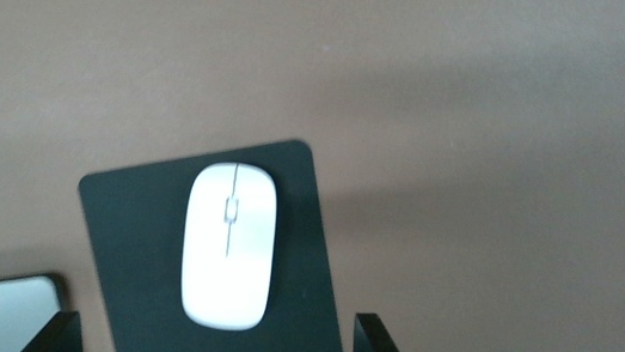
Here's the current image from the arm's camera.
What's the hand-relative offset to the mouse (centimetres)? Round it. Leave out the unit. Use signs: + is left and down and forward.
+0, -1, +13
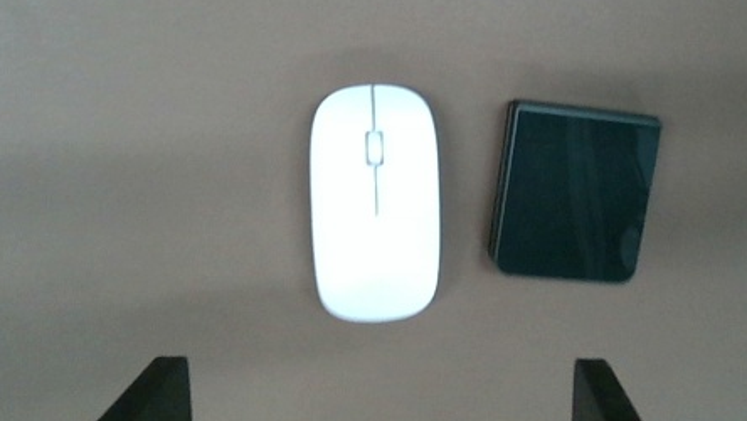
What's the hand-relative offset to the mouse (centimetres)? Round it. Leave out the unit. Count left and down and forward as positive.
+1, -5, +13
